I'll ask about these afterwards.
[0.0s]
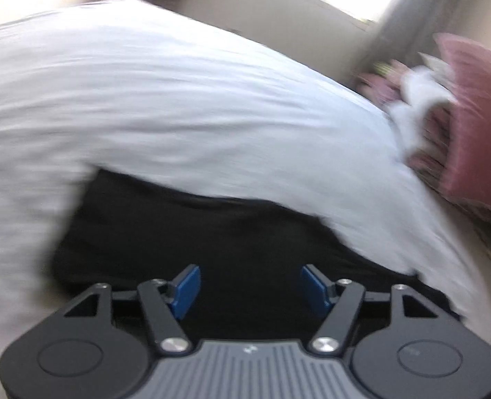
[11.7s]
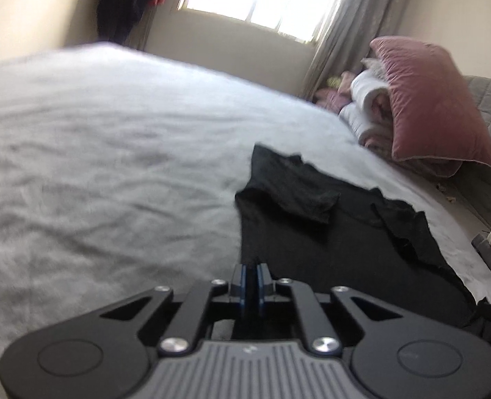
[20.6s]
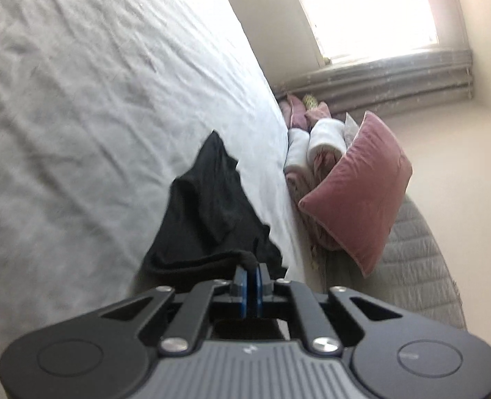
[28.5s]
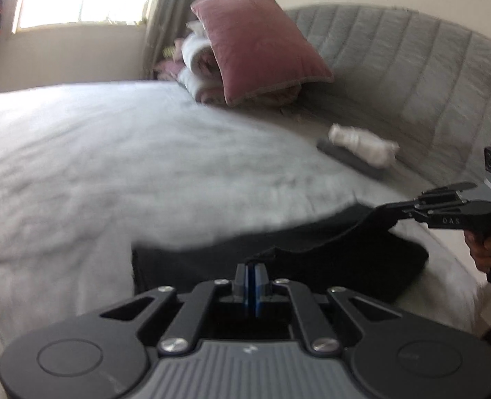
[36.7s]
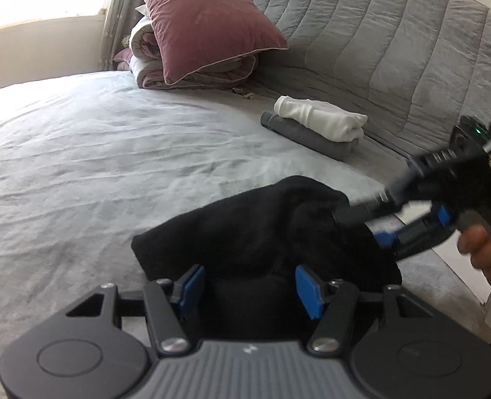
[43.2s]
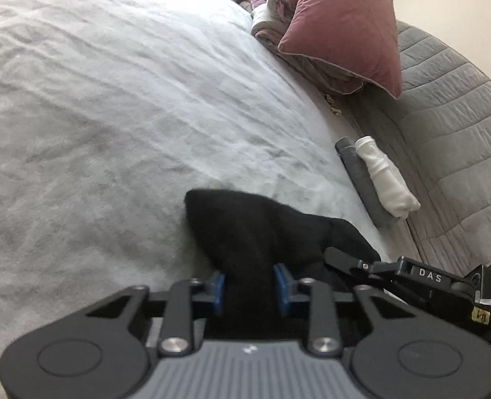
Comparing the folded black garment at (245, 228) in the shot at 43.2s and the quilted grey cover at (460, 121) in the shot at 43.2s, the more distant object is the quilted grey cover.
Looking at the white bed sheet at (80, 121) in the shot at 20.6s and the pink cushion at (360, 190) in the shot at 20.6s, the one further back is the pink cushion.
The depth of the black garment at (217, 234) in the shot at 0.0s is 22.6 centimetres.
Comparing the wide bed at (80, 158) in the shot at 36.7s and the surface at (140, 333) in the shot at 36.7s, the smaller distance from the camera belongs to the surface at (140, 333) in the shot at 36.7s.
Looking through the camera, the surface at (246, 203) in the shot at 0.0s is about 26.7 centimetres away.
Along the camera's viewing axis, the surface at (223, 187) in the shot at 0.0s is 27.7 centimetres out.
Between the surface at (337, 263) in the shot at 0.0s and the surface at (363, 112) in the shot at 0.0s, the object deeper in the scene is the surface at (363, 112) in the shot at 0.0s.
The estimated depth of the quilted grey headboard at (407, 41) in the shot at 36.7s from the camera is 55.6 centimetres.
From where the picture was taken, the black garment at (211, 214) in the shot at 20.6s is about 36.0 centimetres away.
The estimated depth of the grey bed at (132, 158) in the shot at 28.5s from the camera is 42.8 centimetres.
